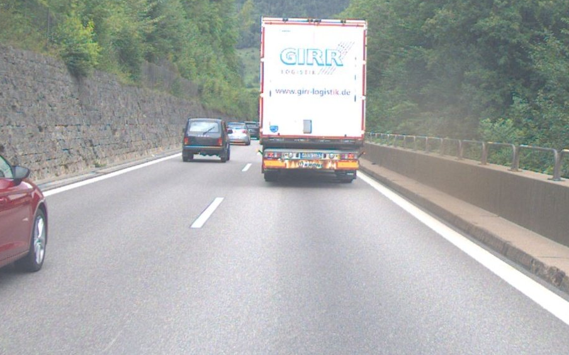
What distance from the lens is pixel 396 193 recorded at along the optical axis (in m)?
22.7

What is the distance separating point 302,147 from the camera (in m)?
27.5

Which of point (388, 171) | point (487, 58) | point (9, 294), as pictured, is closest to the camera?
point (9, 294)

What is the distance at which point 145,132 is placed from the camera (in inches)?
1725

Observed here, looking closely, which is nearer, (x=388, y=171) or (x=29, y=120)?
(x=29, y=120)

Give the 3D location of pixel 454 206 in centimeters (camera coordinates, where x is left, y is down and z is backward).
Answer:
(-292, 47, -1731)

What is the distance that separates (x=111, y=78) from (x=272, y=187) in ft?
51.2

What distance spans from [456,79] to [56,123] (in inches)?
1167

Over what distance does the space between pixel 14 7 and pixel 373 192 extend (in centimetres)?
1017

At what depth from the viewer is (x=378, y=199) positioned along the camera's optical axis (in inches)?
818

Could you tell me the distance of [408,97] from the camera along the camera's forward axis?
76.5 m

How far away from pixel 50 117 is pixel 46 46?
13.4 feet

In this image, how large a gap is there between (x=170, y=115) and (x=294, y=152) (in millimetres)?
31354

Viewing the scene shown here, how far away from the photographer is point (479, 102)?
46.4 m

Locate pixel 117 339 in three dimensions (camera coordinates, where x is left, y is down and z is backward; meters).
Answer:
(1.18, 1.09, -7.32)

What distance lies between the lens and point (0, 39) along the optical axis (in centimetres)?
2379

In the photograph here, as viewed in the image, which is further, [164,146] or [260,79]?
[164,146]

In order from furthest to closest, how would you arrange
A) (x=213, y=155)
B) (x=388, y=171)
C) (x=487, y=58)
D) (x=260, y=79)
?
1. (x=487, y=58)
2. (x=213, y=155)
3. (x=388, y=171)
4. (x=260, y=79)

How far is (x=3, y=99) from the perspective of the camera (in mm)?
22900

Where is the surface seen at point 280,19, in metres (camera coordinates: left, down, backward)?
(0.09, -3.54, -23.63)

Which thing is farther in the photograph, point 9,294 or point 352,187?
point 352,187

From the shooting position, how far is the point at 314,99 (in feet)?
78.5

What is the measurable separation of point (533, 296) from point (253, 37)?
15085 millimetres
